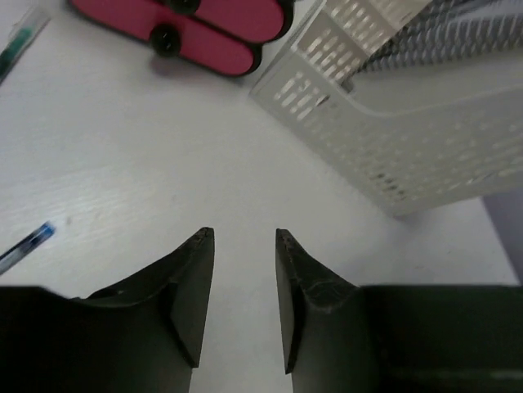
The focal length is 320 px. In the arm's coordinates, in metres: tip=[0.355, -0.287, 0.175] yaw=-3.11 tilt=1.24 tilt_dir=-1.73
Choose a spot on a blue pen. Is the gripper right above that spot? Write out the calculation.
Blue pen: at (13, 253)
Going straight down, the gripper lands at: (163, 267)
Offset right in the image ≈ -0.112 m
Offset up in the image ≈ 0.004 m
Image right, in the arm's axes = (cos(yaw), sin(yaw)) = (cos(-3.11), sin(-3.11)) = (-1.000, -0.032)
Image up, in the arm's axes = (-sin(yaw), cos(yaw)) = (0.032, -1.000)
Move = offset right × image right + offset up × image up = -0.112 × (-1.000, -0.032) + 0.004 × (0.032, -1.000) = (0.112, 0.000) m
Target = tip + move = (0.355, -0.287) + (0.112, 0.000) = (0.467, -0.287) m
Length of the move = √(0.112² + 0.000²) = 0.112 m
Lined up (within 0.02 m)? 0.112 ≥ 0.02, so no
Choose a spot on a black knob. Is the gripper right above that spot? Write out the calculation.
Black knob: at (166, 42)
Going straight down, the gripper lands at: (163, 267)
Offset right in the image ≈ -0.027 m
Offset up in the image ≈ 0.200 m
Image right, in the arm's axes = (cos(yaw), sin(yaw)) = (cos(-3.11), sin(-3.11)) = (-1.000, -0.032)
Image up, in the arm's axes = (-sin(yaw), cos(yaw)) = (0.032, -1.000)
Move = offset right × image right + offset up × image up = -0.027 × (-1.000, -0.032) + 0.200 × (0.032, -1.000) = (0.033, -0.199) m
Target = tip + move = (0.355, -0.287) + (0.033, -0.199) = (0.388, -0.486) m
Length of the move = √(0.033² + (-0.199)²) = 0.202 m
Lined up (within 0.02 m)? 0.202 ≥ 0.02, so no
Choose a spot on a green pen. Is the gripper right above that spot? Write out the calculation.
Green pen: at (37, 18)
Going straight down, the gripper lands at: (163, 267)
Offset right in the image ≈ -0.134 m
Offset up in the image ≈ 0.211 m
Image right, in the arm's axes = (cos(yaw), sin(yaw)) = (cos(-3.11), sin(-3.11)) = (-1.000, -0.032)
Image up, in the arm's axes = (-sin(yaw), cos(yaw)) = (0.032, -1.000)
Move = offset right × image right + offset up × image up = -0.134 × (-1.000, -0.032) + 0.211 × (0.032, -1.000) = (0.141, -0.207) m
Target = tip + move = (0.355, -0.287) + (0.141, -0.207) = (0.496, -0.494) m
Length of the move = √(0.141² + (-0.207)²) = 0.250 m
Lined up (within 0.02 m)? 0.250 ≥ 0.02, so no
